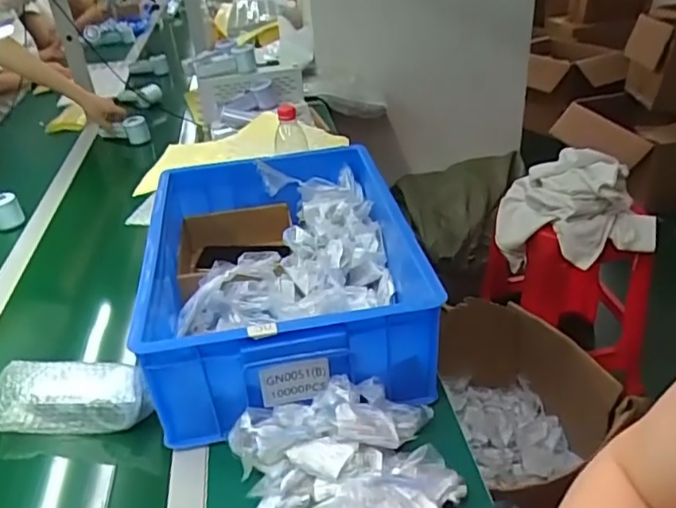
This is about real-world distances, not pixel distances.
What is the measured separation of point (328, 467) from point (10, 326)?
4.179ft

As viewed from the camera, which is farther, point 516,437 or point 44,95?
point 44,95

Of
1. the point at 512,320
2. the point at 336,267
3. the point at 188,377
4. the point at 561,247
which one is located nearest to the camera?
the point at 188,377

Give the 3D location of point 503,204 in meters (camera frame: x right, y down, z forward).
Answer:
(0.412, -0.124, 1.495)

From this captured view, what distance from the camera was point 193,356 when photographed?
63.7cm

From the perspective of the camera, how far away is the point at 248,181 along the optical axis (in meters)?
0.976

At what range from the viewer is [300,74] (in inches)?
60.40

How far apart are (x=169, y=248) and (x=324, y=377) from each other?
0.334 m

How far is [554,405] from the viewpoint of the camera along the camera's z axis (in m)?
1.770

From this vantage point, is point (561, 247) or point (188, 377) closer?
point (188, 377)

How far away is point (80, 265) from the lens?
1.582 m

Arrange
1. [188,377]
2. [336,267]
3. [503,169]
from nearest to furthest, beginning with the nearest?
[188,377] < [336,267] < [503,169]

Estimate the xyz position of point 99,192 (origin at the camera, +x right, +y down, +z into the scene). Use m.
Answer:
(-0.620, -0.160, 1.558)

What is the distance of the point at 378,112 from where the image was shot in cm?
172.2

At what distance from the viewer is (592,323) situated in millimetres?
2022

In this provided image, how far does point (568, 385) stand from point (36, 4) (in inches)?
84.61

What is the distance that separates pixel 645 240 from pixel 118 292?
133.1 cm

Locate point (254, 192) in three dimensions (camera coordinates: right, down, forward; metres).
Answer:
(-0.138, -0.102, 0.995)

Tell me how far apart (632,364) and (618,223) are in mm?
469

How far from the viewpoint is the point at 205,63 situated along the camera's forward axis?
4.764 feet

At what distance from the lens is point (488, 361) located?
5.355ft

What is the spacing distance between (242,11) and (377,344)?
5.538 feet

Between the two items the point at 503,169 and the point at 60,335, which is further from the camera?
the point at 503,169
